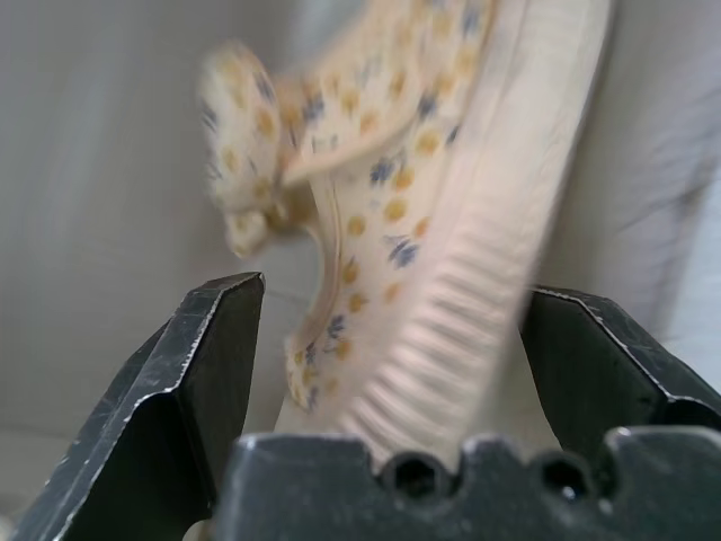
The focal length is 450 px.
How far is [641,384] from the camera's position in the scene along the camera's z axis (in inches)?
2.54

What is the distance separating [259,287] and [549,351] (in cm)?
6.9

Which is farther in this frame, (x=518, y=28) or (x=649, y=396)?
(x=518, y=28)

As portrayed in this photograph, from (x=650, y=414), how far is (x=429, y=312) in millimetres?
36

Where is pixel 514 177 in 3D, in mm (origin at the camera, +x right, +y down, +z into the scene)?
(30, -17, 84)

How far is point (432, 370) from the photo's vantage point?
0.08m

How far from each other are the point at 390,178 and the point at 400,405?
51mm

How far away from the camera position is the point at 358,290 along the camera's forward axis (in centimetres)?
10.2

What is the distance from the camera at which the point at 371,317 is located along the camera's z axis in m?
0.10

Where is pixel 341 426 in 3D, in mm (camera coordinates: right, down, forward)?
(-3, 31, 87)

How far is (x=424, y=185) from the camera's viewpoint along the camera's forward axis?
0.314ft

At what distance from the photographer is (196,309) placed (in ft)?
0.24

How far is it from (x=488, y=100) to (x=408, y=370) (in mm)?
57

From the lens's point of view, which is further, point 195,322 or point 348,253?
point 348,253

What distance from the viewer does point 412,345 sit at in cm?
8.0

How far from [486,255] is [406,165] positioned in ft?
0.11

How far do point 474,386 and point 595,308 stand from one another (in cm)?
2.6

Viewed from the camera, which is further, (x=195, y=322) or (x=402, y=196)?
(x=402, y=196)

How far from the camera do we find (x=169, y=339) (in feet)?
0.22

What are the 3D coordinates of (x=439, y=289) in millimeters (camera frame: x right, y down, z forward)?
(15, 3, 79)

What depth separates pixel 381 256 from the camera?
9.7 centimetres
